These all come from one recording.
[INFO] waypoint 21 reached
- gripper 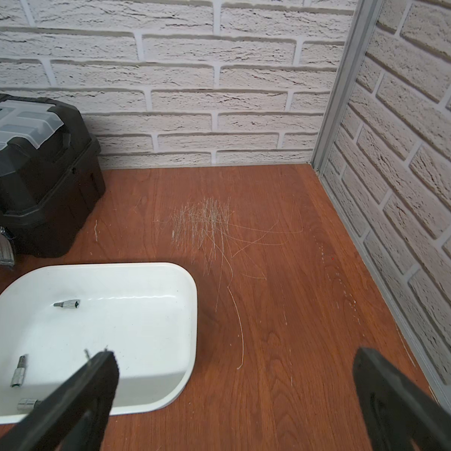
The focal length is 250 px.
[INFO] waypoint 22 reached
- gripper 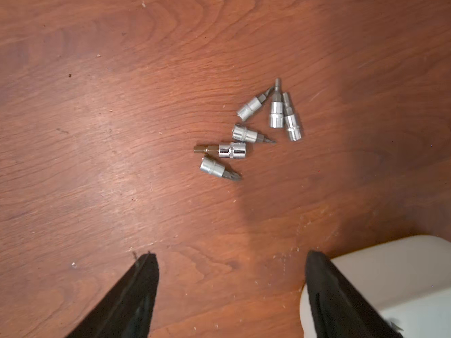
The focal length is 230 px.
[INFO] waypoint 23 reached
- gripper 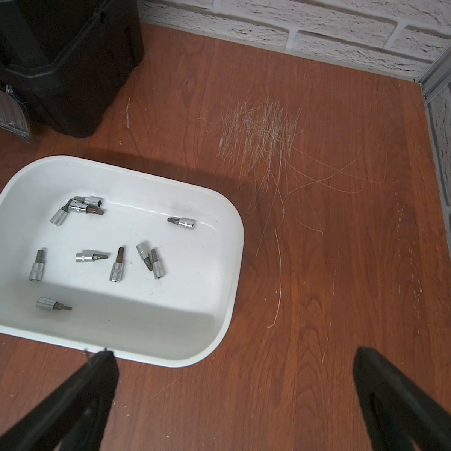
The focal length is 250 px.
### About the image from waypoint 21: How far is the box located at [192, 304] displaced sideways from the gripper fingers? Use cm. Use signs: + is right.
-5.9

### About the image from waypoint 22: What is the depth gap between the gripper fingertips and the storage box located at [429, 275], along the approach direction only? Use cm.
2.8

